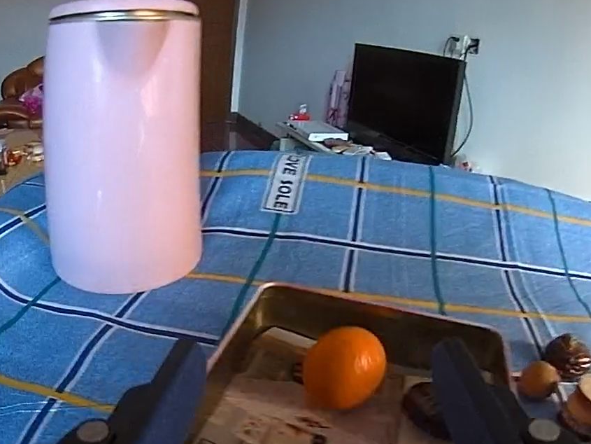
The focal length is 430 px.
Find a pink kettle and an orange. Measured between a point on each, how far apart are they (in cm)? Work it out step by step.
Pink kettle: pixel (121, 131), depth ≈ 26.1 cm
Orange: pixel (347, 362), depth ≈ 21.6 cm
Offset across the image ≈ 20.1 cm
Depth offset = 26.1 - 21.6 = 4.5 cm
Distance = sqrt(offset across the image^2 + depth offset^2) = sqrt(20.1^2 + 4.5^2) = 20.6 cm
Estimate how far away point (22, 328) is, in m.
0.241
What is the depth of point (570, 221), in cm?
44.2
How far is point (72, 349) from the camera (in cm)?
23.2
